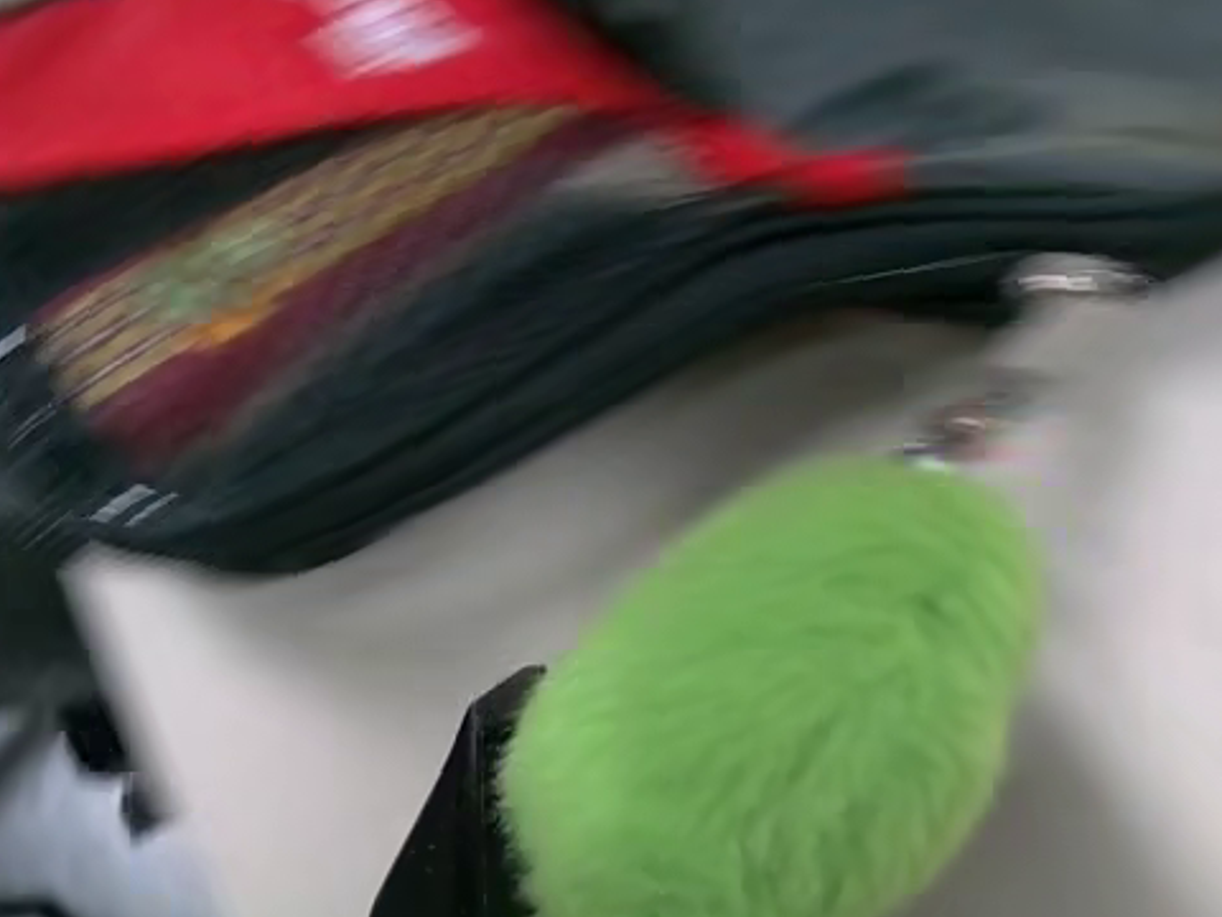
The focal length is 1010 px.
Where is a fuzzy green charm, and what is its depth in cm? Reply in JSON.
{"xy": [759, 755], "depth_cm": 5.9}
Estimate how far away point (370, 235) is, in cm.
14.4
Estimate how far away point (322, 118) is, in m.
0.155
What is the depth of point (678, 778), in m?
0.060
